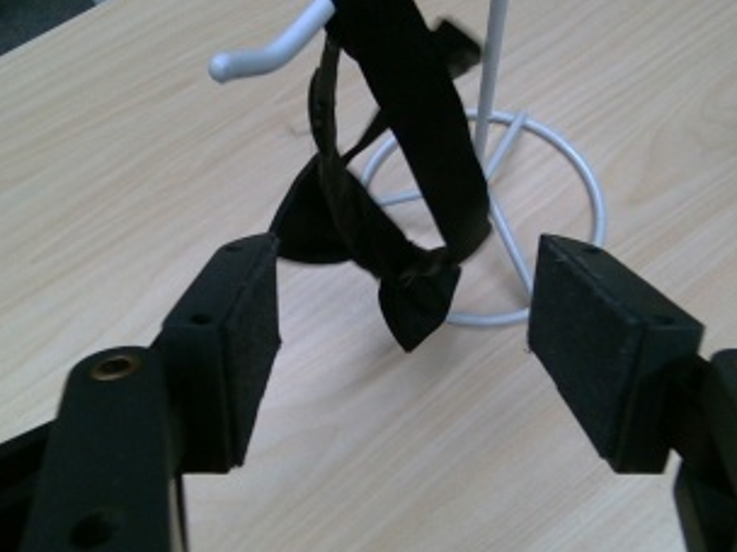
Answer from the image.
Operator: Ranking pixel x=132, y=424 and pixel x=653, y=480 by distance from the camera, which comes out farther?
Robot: pixel x=653, y=480
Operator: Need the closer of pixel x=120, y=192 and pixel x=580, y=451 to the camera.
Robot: pixel x=580, y=451
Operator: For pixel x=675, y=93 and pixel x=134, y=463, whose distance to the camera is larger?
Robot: pixel x=675, y=93
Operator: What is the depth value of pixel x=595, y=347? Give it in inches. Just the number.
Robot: 3.4
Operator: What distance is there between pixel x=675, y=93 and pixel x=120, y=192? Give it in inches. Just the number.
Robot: 13.7
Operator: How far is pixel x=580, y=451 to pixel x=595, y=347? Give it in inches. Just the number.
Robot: 7.3
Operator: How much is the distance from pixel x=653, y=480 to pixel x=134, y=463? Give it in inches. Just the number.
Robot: 9.8
